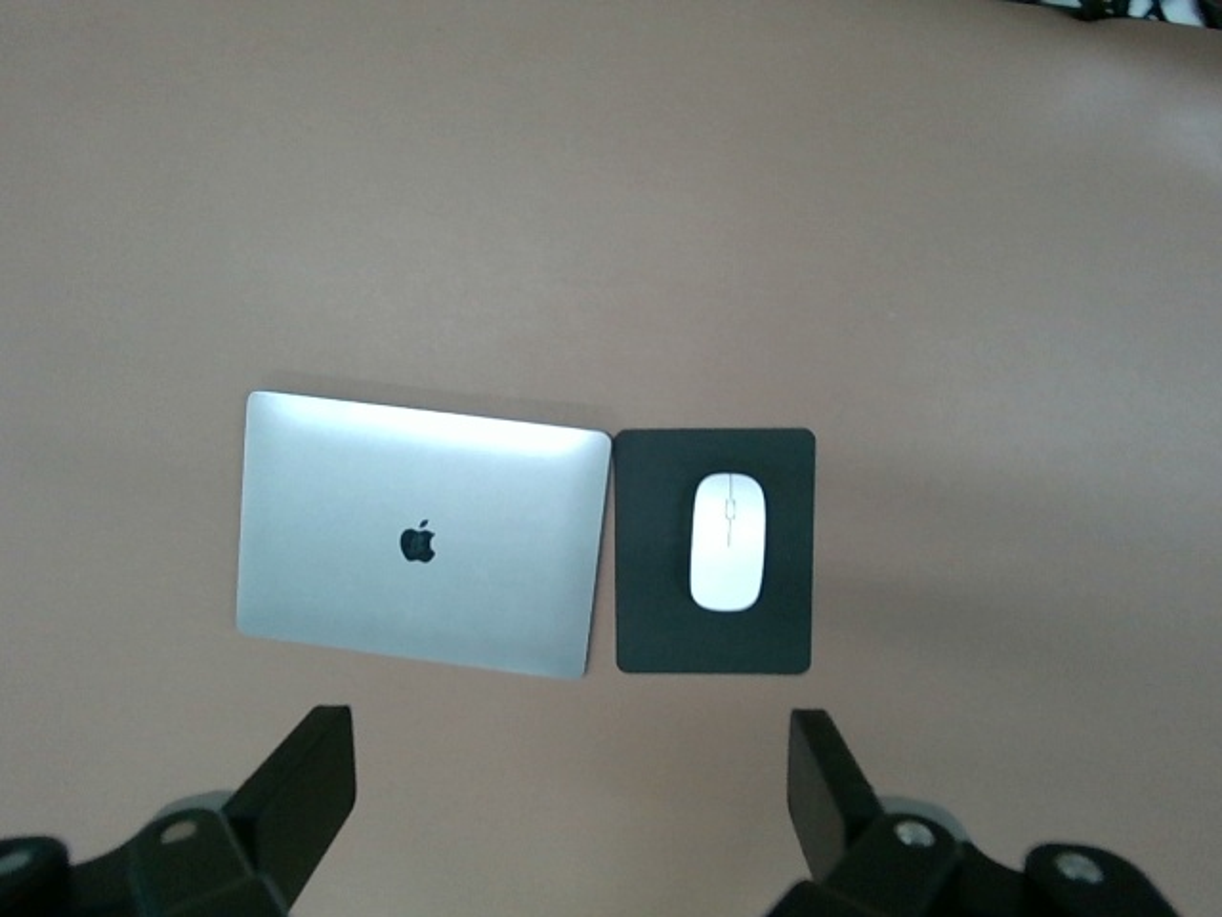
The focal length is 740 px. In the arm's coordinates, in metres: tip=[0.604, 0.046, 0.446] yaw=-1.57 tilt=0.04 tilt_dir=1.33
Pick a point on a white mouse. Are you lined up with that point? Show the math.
White mouse: at (728, 514)
Spot straight below the gripper: (629, 499)
Offset right in the picture ≈ 0.080 m
Offset up in the picture ≈ -0.012 m
Picture right, in the arm's axes = (cos(yaw), sin(yaw)) = (cos(-1.57), sin(-1.57)) = (0.001, -1.000)
Picture up, in the arm's axes = (-sin(yaw), cos(yaw)) = (1.000, 0.001)
Move = offset right × picture right + offset up × picture up = 0.080 × (0.001, -1.000) + (-0.012) × (1.000, 0.001) = (-0.012, -0.080) m
New position = tip + move = (0.604, 0.046) + (-0.012, -0.080) = (0.592, -0.034) m
Length of the move = √((-0.012)² + (-0.080)²) = 0.081 m
Lined up (within 0.02 m)? 0.081 ≥ 0.02, so no
